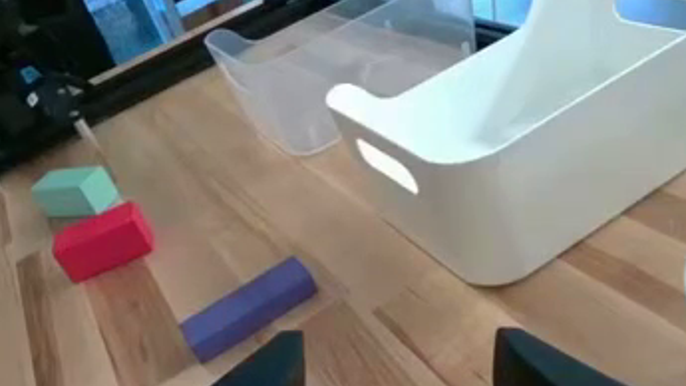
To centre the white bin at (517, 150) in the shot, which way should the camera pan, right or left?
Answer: right
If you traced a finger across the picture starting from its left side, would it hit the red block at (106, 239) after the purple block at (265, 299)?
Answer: no
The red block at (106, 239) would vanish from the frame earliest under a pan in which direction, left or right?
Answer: right
